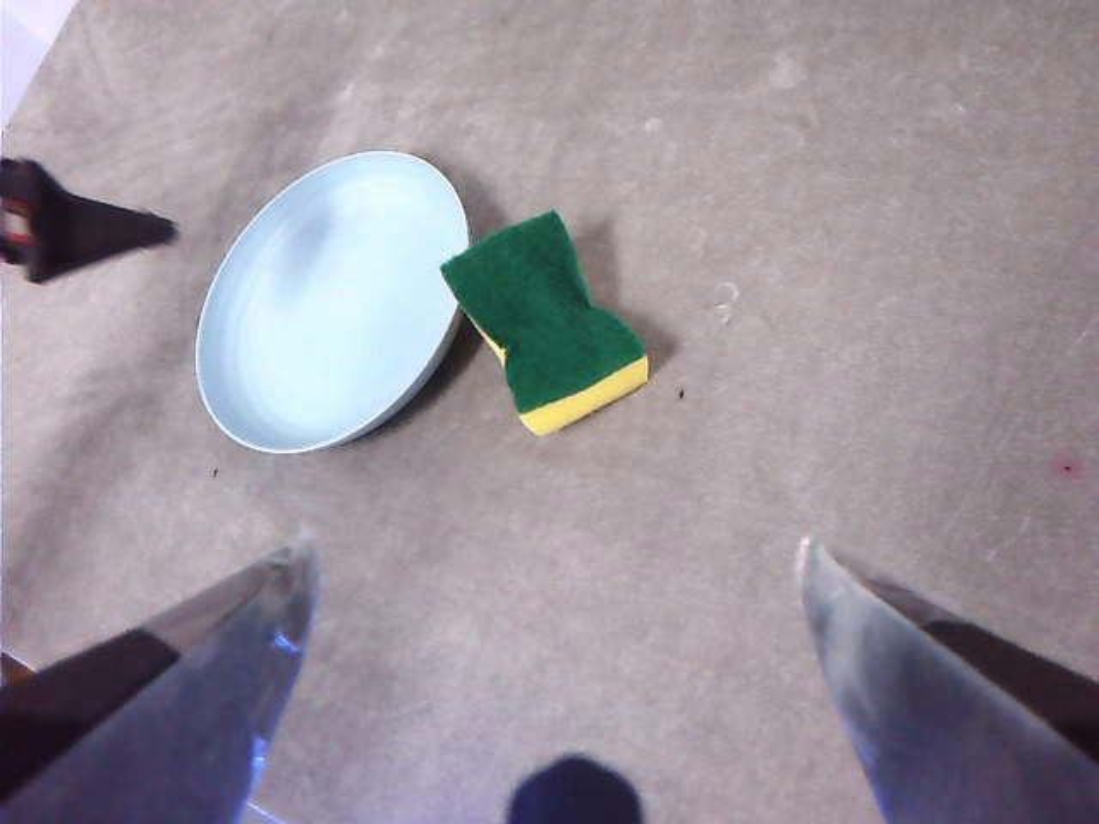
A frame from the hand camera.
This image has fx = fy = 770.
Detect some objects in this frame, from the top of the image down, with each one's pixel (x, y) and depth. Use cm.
light blue oval plate: [333, 306], 48.4 cm
green and yellow sponge: [564, 357], 36.8 cm

